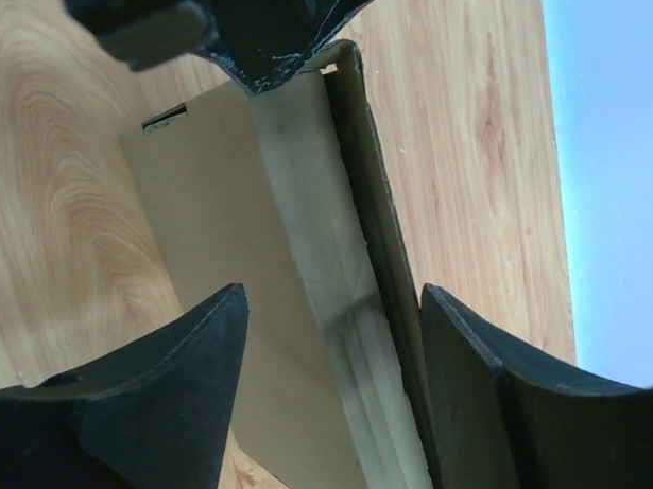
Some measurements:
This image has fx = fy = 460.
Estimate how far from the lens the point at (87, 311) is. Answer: Approx. 225 mm.
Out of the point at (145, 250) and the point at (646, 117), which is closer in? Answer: The point at (145, 250).
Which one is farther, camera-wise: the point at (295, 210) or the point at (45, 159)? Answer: The point at (45, 159).
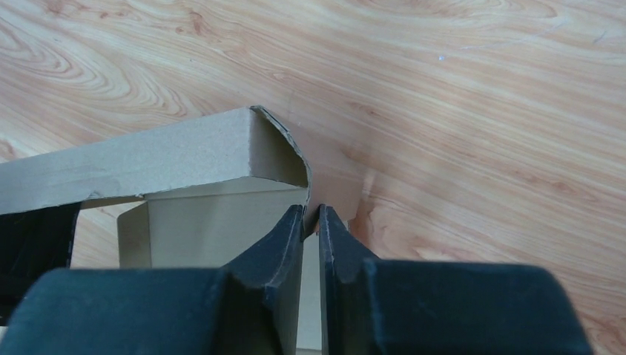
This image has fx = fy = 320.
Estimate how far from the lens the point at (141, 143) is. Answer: Approx. 153 mm.
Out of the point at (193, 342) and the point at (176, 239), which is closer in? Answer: The point at (193, 342).
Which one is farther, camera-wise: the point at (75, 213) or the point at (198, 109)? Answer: The point at (198, 109).
